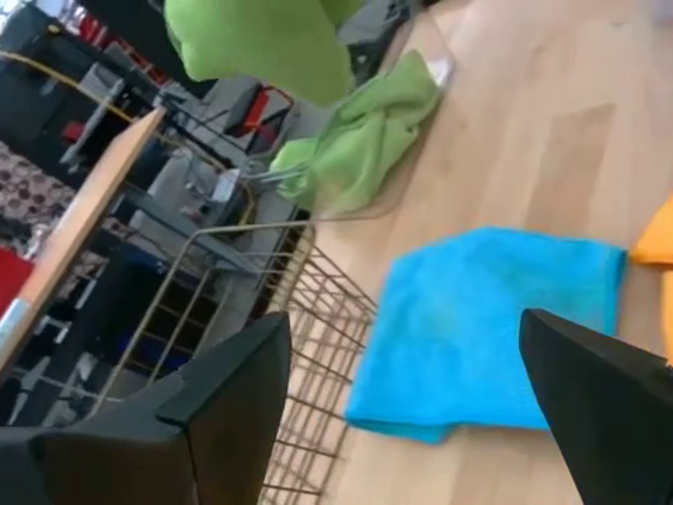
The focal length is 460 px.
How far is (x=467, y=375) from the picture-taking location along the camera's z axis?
26.9cm

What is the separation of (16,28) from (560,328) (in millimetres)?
3384

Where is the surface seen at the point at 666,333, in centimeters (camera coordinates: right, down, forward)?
(16.7, 4.1, 21.8)

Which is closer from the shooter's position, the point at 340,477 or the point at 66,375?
the point at 340,477

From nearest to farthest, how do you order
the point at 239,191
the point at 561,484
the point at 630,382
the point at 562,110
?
the point at 630,382
the point at 561,484
the point at 562,110
the point at 239,191

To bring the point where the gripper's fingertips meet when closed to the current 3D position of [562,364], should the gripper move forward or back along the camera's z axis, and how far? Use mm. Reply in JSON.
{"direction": "back", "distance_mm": 25}

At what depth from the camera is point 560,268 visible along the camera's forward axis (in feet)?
0.919

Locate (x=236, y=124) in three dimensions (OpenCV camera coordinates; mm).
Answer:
(-694, -893, 3213)

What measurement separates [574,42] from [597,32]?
2.1 cm

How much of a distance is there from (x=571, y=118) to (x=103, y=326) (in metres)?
2.427

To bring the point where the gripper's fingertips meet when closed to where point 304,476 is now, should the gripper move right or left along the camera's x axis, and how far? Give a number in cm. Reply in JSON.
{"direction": "left", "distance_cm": 4.2}

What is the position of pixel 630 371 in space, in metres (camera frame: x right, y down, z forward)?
(0.046, 0.019, 0.068)

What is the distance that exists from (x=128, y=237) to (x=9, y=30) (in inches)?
51.82

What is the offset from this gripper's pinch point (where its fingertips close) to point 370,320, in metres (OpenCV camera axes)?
(0.015, 0.041, 0.300)

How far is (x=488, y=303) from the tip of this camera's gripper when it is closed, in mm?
190

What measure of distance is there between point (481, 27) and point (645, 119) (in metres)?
0.287

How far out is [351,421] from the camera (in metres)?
0.329

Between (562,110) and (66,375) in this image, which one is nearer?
(562,110)

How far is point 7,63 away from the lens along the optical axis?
2.668 metres

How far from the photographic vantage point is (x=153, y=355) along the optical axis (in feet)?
7.877

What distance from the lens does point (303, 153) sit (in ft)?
1.657

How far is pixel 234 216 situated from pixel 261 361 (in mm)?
3226

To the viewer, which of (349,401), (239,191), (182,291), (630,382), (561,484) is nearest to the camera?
(630,382)

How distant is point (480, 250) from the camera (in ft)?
1.019

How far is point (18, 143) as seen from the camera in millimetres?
2762

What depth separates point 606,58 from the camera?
0.374 m

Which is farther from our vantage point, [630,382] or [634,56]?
[634,56]
